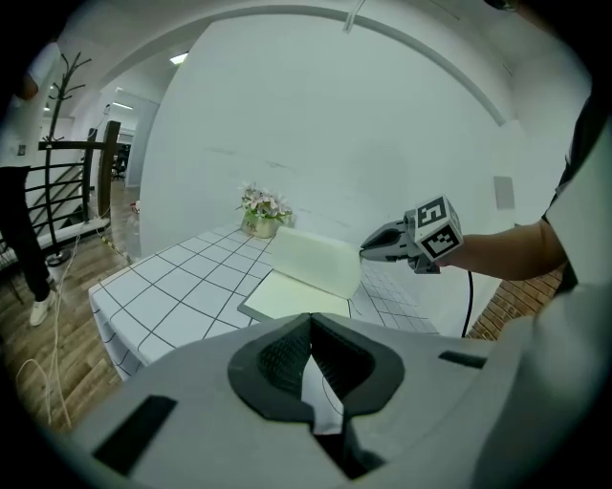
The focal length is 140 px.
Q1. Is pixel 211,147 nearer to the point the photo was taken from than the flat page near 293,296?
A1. nope

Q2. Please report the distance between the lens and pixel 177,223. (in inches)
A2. Estimated at 27.5 inches.

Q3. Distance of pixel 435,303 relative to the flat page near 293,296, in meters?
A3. ~1.096 meters

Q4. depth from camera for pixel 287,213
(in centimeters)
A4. 53.8 centimeters or so.

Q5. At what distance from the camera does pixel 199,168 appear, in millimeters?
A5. 610 millimeters.

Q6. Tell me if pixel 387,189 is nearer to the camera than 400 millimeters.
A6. nope

